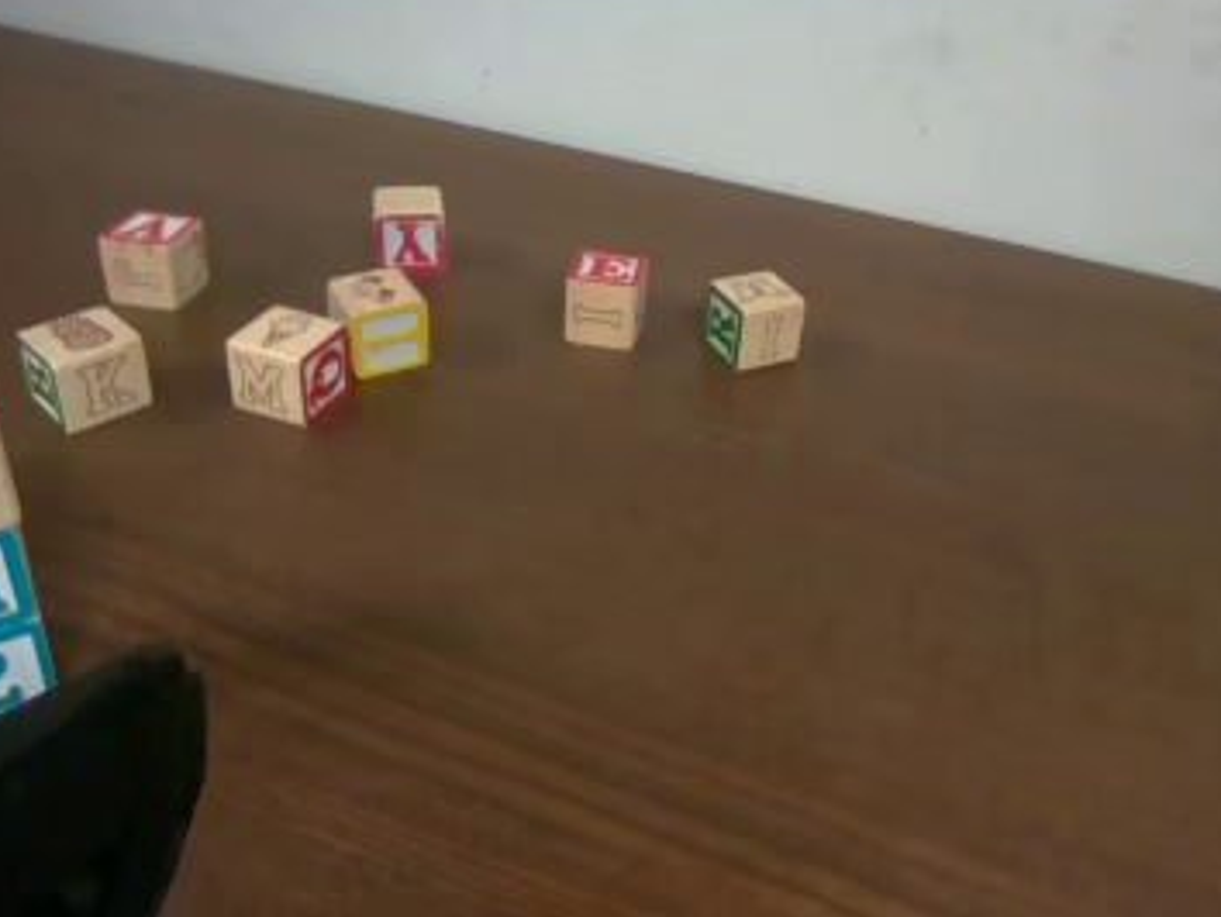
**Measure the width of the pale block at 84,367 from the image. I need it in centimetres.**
About 4.1 centimetres.

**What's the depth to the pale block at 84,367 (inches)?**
About 15.1 inches.

